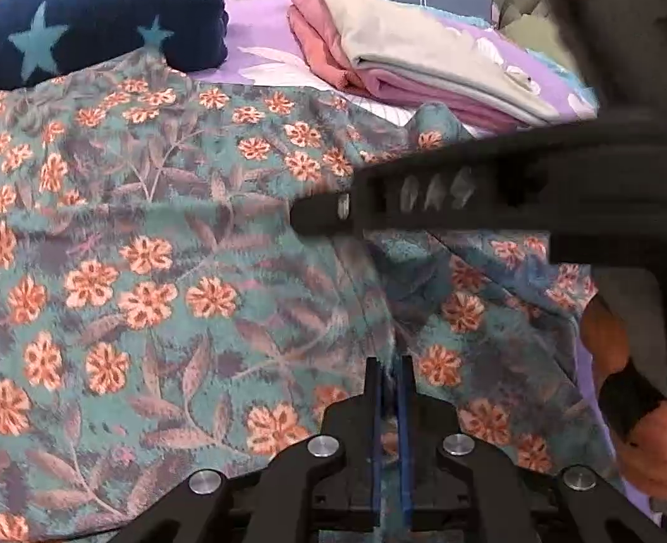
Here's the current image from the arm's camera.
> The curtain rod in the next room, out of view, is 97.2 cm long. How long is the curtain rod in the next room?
97.2 cm
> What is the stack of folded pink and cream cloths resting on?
A purple patterned sheet
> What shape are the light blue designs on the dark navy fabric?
They are star-shaped.
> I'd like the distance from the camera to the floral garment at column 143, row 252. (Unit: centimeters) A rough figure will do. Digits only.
14
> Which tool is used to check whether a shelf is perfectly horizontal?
A spirit level
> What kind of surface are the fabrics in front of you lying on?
A surface covered with a purple patterned sheet
